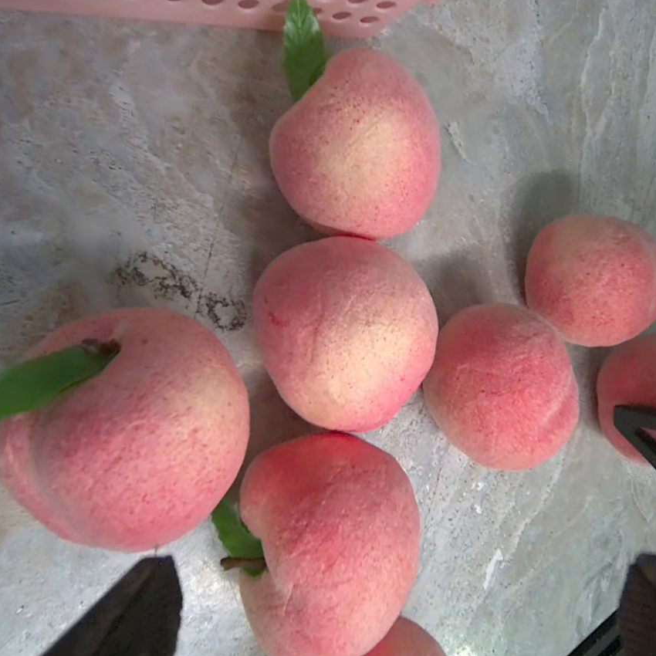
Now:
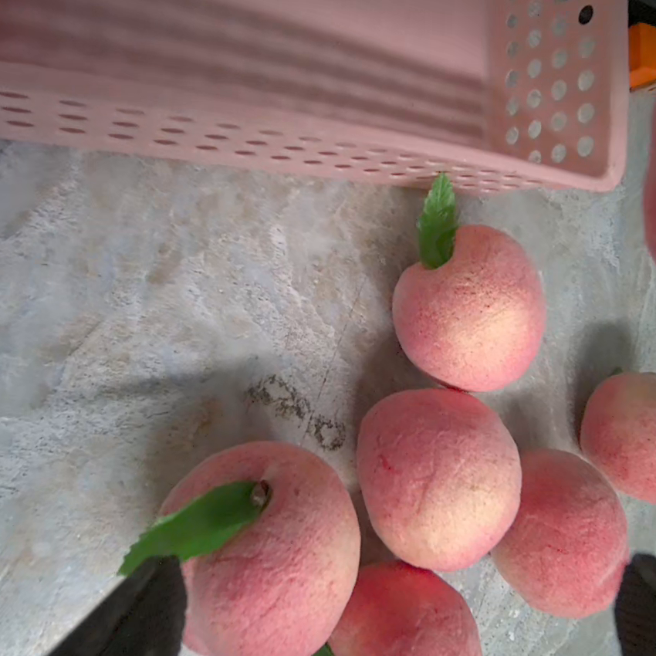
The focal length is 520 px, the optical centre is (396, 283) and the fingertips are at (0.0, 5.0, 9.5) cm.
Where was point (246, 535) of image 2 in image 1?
[81, 390]
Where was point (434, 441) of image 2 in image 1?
[320, 282]
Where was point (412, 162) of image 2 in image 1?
out of view
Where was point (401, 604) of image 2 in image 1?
[311, 464]
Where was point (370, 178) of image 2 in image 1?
[219, 17]
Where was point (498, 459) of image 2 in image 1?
[396, 292]
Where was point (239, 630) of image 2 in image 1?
[84, 491]
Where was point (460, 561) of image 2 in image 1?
[372, 410]
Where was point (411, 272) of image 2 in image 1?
[284, 115]
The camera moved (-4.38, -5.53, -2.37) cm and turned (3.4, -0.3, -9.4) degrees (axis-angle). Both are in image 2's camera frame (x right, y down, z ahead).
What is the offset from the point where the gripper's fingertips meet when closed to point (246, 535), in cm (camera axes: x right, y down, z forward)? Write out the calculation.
Match in image 1: (81, 390)
Lens distortion: small
Without the rotation = (81, 390) rotated by (-3.4, 0.3, 9.4) degrees = (65, 369)
Disparity in x = 65 − 246 = -181 px
Pixels from centre = 65 − 396 = -331 px
Depth = (focal length × move right − pixels from centre × move ahead) ÷ disparity = (520 × (-4.38) − (-331) × (-2.37)) ÷ (-181) = (-2277.6 − 784.47) ÷ (-181) = -3062.07 ÷ (-181) = 16.9 cm
Right of the camera ≈ -4.9 cm
Down from the camera ≈ 7.7 cm
From the fingertips = (right, down, depth) − fingertips = (-4.9, 7.7, 16.9) − (0.0, 5.0, 9.5) = (-4.9, 2.7, 7.4) cm
Between the fingers? no
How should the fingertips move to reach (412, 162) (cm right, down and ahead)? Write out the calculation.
Match in image 1: out of view, so can't triangulate
Estimated depth ≈ 22.3 cm
Right of the camera ≈ 0.7 cm
Down from the camera ≈ -4.9 cm
From the fingertips = (right, down, depth) − fingertips = (0.7, -4.9, 22.3) − (0.0, 5.0, 9.5) = (0.7, -9.9, 12.8) cm
Between the fingers? no
